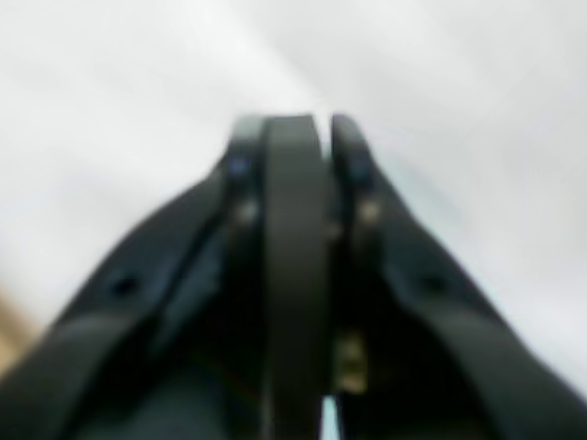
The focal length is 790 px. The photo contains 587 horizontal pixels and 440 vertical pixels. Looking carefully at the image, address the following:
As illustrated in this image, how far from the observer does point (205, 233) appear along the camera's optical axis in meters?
0.097

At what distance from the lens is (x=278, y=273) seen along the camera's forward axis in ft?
0.323

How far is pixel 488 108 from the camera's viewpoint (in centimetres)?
14.8

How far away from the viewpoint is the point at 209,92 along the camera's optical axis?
0.150 metres

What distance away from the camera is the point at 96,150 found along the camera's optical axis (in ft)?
0.484

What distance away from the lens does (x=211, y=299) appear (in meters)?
0.092

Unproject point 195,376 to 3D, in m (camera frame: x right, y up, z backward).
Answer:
(-0.011, -0.018, -0.092)

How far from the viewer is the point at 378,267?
90 millimetres

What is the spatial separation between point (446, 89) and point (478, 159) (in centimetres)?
1.5

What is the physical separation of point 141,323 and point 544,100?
0.097 m

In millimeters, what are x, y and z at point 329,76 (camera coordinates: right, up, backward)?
(7, 28, -152)

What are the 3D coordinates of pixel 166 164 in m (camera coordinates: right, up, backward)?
(-0.024, 0.010, -0.147)

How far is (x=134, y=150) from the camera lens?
0.148 m

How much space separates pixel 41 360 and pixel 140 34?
0.299ft

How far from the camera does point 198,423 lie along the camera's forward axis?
0.317ft
